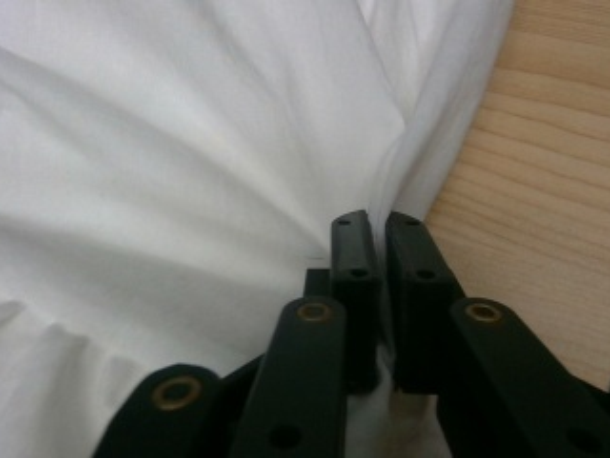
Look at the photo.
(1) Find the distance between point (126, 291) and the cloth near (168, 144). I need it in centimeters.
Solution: Roughly 5.2cm.
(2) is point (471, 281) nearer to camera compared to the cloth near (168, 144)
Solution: yes
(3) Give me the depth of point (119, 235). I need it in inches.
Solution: 5.5in or so.
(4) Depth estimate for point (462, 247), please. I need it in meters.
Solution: Around 0.129m.
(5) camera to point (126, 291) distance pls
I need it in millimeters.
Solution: That's 136mm.
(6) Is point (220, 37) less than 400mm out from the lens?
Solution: yes
